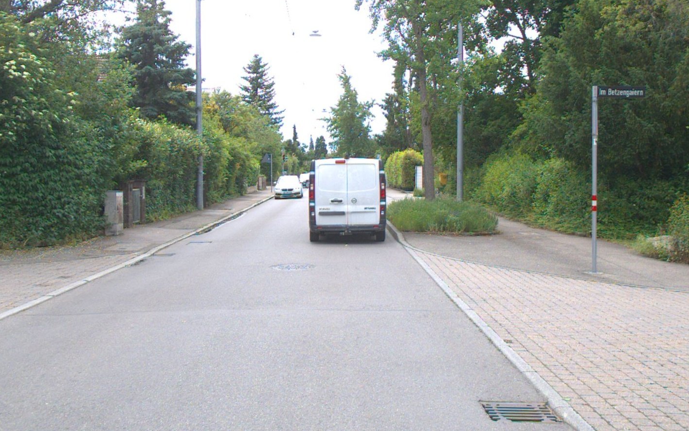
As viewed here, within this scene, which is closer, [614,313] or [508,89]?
[614,313]

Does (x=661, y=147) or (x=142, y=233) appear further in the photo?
(x=142, y=233)

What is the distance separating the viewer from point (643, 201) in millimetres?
20491

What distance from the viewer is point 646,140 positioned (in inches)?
855

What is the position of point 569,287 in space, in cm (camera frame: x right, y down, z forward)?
(349, 106, 1222)

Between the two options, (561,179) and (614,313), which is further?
(561,179)

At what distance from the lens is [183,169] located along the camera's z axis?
30.1 metres

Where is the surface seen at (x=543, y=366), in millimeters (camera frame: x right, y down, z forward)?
(1729, 1246, 6851)

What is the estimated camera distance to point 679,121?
20.0 m

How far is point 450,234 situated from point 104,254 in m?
8.29

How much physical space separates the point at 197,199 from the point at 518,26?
16.8 metres

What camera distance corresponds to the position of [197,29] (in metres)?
34.5

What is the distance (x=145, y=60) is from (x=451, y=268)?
934 inches

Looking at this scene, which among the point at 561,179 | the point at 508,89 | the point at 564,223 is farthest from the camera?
the point at 508,89

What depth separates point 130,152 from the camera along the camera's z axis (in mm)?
23159

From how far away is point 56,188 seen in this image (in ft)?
56.7

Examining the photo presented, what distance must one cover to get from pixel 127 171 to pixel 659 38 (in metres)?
15.1

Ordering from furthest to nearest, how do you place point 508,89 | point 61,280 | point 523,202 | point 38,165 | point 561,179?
point 508,89, point 523,202, point 561,179, point 38,165, point 61,280

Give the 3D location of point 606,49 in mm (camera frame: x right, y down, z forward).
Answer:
(6592, -3984, 19638)

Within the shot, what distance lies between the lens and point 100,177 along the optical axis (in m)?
19.8

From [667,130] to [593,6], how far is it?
362 centimetres

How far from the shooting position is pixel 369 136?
77.2m

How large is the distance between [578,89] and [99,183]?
12.4 metres
